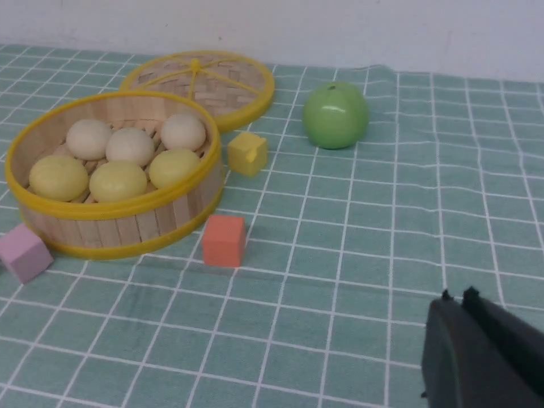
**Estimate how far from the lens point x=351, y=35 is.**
Approximately 76 centimeters

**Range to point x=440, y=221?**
Approximately 54 centimeters

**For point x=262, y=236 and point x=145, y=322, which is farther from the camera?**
Point x=262, y=236

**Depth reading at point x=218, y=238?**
Approximately 48 centimeters

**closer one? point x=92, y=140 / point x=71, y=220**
Point x=71, y=220

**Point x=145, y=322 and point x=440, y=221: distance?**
Approximately 31 centimeters

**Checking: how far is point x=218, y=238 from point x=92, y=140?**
Approximately 20 centimeters

